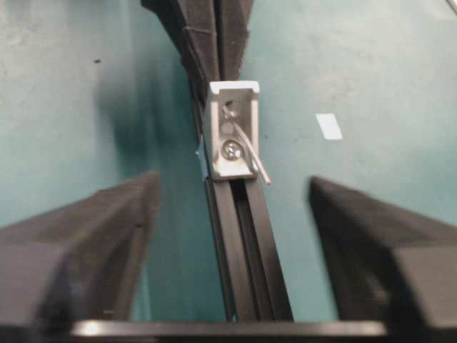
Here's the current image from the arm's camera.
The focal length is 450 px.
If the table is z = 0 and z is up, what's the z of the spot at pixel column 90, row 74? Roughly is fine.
0 cm.
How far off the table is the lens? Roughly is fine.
19 cm.
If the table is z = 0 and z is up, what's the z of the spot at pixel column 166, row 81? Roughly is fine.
0 cm.
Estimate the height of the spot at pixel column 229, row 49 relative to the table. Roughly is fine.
6 cm.
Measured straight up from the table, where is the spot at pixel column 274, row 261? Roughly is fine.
4 cm.
